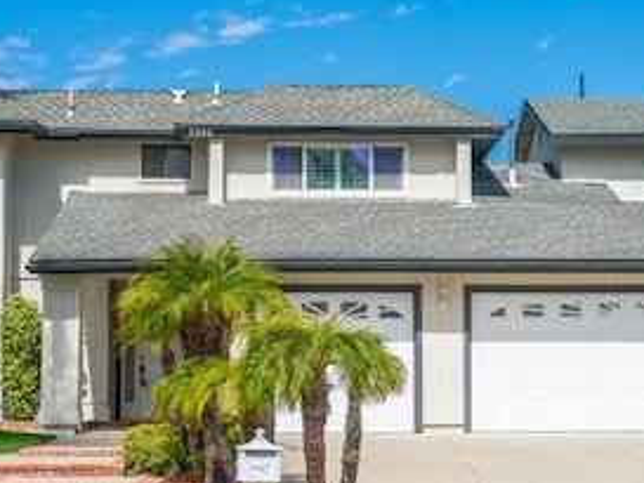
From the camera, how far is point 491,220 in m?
23.0

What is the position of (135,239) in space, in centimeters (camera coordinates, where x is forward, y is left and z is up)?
(2182, 308, 4)

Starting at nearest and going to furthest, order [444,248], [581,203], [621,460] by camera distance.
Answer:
[621,460] → [444,248] → [581,203]

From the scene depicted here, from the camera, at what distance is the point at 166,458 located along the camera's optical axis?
53.9ft

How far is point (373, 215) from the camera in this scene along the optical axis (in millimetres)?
23089

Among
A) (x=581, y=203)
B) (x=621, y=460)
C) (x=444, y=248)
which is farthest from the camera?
(x=581, y=203)

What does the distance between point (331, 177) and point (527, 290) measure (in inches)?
185

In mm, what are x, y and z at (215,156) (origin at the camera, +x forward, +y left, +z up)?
(24030, 1929, 1545)

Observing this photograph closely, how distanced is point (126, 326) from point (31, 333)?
857 centimetres

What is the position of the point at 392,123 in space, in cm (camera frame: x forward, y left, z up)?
(2391, -129, 215)

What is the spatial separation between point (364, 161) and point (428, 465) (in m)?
7.84

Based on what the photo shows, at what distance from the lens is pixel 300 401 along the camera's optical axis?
13.1 meters

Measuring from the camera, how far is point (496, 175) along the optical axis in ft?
94.7

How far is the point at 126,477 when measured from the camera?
16355 mm

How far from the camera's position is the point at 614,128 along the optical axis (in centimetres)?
2791

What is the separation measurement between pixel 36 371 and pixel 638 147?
13.5 metres

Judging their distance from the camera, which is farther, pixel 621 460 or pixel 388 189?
pixel 388 189

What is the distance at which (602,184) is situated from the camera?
2787 centimetres

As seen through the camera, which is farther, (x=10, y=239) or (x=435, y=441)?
(x=10, y=239)

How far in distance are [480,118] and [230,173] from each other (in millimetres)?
4702

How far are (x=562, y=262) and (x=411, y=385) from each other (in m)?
3.16

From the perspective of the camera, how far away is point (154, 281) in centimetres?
1486
